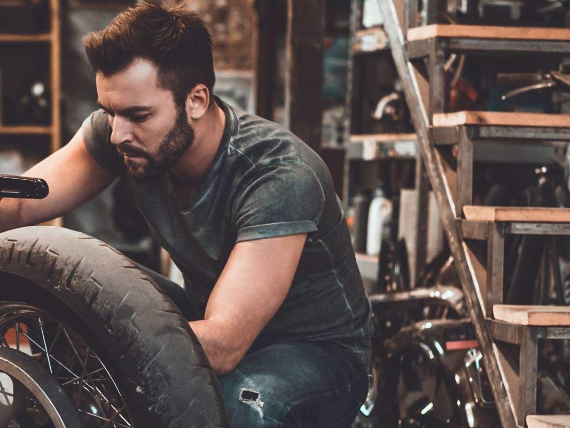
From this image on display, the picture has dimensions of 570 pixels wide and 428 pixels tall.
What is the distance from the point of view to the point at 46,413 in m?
1.45

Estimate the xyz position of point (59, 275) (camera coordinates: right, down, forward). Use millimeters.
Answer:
(-223, 61, 1403)

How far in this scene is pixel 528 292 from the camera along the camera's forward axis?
9.85 ft

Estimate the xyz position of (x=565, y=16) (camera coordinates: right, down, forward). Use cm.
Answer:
(60, -43, 329)

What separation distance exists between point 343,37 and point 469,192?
266cm

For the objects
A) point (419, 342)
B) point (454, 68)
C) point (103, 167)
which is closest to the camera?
point (103, 167)

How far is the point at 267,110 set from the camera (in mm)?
4635

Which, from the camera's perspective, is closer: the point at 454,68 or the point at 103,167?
the point at 103,167

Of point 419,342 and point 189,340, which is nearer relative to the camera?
point 189,340

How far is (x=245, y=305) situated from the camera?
1574 millimetres

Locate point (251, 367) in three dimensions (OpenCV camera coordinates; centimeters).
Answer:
(-4, 18, 166)

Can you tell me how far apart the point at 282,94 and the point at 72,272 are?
396 cm

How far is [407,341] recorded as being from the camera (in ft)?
8.78

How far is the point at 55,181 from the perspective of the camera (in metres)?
1.94

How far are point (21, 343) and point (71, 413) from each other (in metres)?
0.16

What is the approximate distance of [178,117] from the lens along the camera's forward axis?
5.64 ft

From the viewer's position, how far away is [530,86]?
113 inches

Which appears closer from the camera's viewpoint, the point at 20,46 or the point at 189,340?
the point at 189,340

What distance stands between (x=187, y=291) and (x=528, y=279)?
4.19 ft

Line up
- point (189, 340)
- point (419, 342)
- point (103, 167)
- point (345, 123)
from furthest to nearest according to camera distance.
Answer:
point (345, 123) → point (419, 342) → point (103, 167) → point (189, 340)

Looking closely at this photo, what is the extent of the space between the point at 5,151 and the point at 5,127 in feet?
0.31

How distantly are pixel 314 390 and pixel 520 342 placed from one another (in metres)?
0.50

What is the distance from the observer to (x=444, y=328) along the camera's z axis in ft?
8.48
